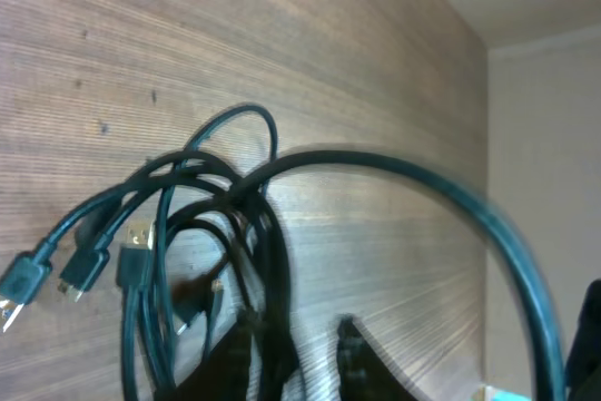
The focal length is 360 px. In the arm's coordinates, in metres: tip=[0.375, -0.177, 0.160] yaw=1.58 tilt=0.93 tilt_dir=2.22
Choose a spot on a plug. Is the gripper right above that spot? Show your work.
Plug: at (3, 307)
Spot straight below the gripper: (101, 270)
Error right in the picture ≈ -0.038 m
Error up in the picture ≈ -0.019 m
Picture right, in the arm's axes = (cos(yaw), sin(yaw)) = (cos(1.58), sin(1.58)) = (-0.009, 1.000)
Picture up, in the arm's axes = (-sin(yaw), cos(yaw)) = (-1.000, -0.009)
Move = error right × picture right + error up × picture up = -0.038 × (-0.009, 1.000) + (-0.019) × (-1.000, -0.009) = (0.019, -0.038) m
New position = tip + move = (0.375, -0.177) + (0.019, -0.038) = (0.394, -0.215) m
Length of the move = √(0.019² + (-0.038)²) = 0.042 m
Lined up (within 0.02 m)? 0.042 ≥ 0.02, so no
